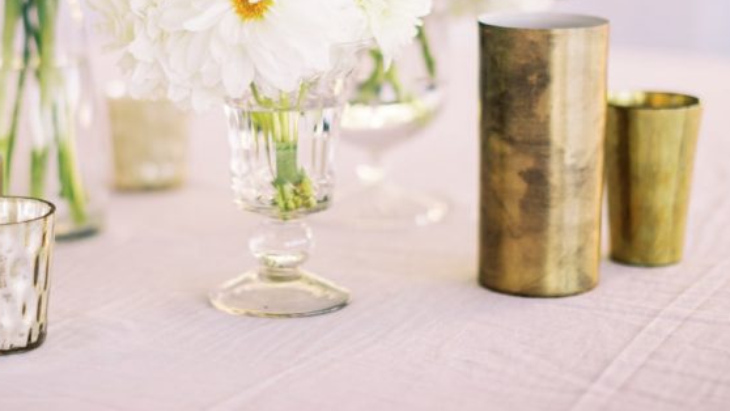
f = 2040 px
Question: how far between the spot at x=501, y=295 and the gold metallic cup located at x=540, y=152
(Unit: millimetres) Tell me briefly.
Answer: Around 76mm.

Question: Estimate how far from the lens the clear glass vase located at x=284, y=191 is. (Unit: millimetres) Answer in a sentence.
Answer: I'd say 987mm.

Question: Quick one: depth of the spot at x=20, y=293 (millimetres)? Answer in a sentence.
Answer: It's 939mm away.

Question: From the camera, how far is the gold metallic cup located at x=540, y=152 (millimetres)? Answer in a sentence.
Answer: Its depth is about 1003mm.

